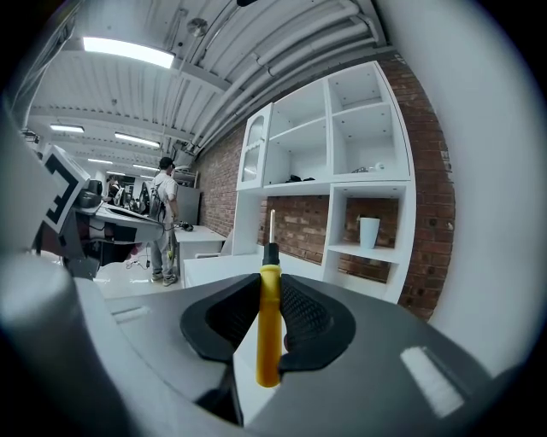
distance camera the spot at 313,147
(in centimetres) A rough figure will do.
80 cm.
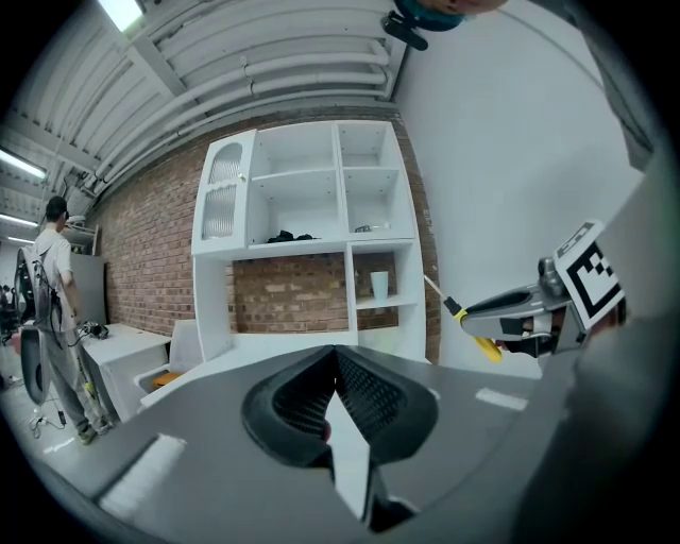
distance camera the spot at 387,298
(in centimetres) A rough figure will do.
73 cm.
